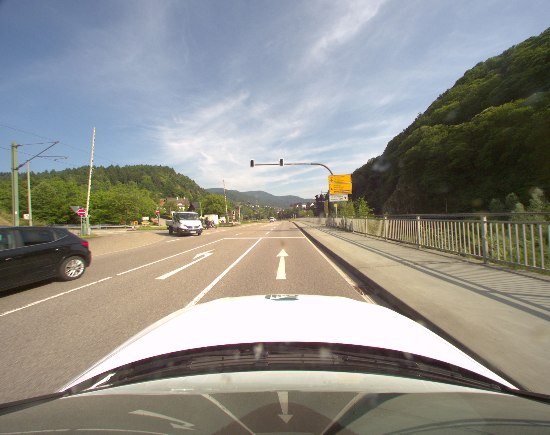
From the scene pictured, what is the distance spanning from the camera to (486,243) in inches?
195

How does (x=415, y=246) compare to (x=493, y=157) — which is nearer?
(x=415, y=246)

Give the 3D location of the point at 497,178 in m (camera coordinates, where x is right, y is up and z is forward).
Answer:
(65.86, 11.36, 62.05)

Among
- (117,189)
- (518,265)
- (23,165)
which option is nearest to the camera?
(518,265)

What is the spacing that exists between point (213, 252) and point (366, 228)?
866 centimetres

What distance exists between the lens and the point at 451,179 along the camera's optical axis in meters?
73.7

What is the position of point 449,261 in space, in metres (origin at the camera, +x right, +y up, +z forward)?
(4.48, -1.18, 5.40)

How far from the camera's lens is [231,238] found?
51.9 feet

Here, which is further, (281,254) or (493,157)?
(493,157)

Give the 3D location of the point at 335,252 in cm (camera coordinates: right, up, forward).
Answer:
(211, -134, 763)

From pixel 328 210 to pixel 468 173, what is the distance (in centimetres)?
8327

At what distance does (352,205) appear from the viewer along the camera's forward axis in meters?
20.9

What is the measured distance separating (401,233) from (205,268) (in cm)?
774

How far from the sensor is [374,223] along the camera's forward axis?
11.0 metres

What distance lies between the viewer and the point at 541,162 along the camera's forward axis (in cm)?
5504

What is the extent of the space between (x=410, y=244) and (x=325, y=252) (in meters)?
3.51

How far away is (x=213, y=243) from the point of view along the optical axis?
42.2 ft

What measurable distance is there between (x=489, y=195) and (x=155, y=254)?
86.4 meters

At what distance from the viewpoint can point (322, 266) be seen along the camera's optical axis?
251 inches

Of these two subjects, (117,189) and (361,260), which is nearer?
(361,260)

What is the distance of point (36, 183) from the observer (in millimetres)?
69878

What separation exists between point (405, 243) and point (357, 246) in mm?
1931

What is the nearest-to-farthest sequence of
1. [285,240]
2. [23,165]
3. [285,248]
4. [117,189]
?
[285,248] < [285,240] < [23,165] < [117,189]
